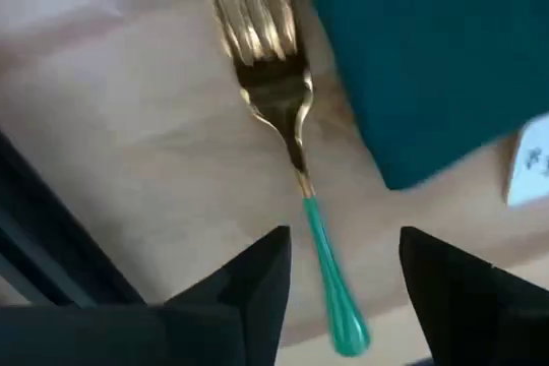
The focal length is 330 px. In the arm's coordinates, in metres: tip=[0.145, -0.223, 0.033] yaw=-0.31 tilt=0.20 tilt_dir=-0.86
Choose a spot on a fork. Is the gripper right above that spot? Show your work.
Fork: pixel (289, 143)
Where the gripper would land: (324, 181)
Offset right in the picture ≈ -0.017 m
Offset up in the picture ≈ 0.022 m
Picture right, in the arm's axes = (cos(yaw), sin(yaw)) = (cos(-0.31), sin(-0.31)) = (0.952, -0.305)
Picture up, in the arm's axes = (-sin(yaw), cos(yaw)) = (0.305, 0.952)
Move = offset right × picture right + offset up × picture up = -0.017 × (0.952, -0.305) + 0.022 × (0.305, 0.952) = (-0.009, 0.026) m
New position = tip + move = (0.145, -0.223) + (-0.009, 0.026) = (0.136, -0.197) m
Length of the move = √((-0.009)² + 0.026²) = 0.028 m
Lined up (within 0.02 m)? 0.028 ≥ 0.02, so no
